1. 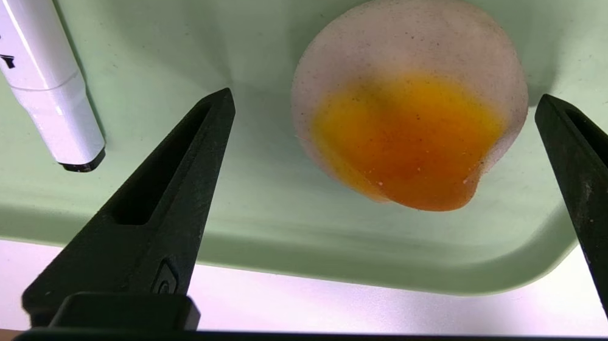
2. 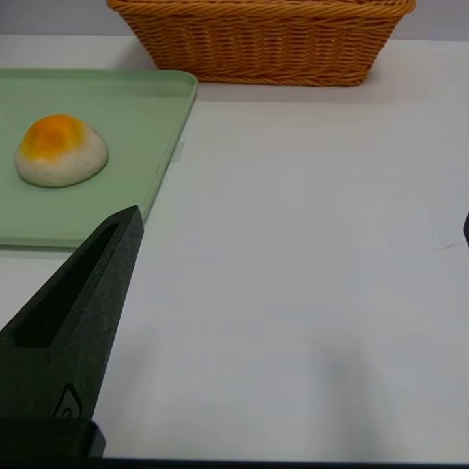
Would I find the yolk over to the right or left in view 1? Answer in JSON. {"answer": "right"}
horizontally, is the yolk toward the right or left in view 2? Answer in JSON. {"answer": "left"}
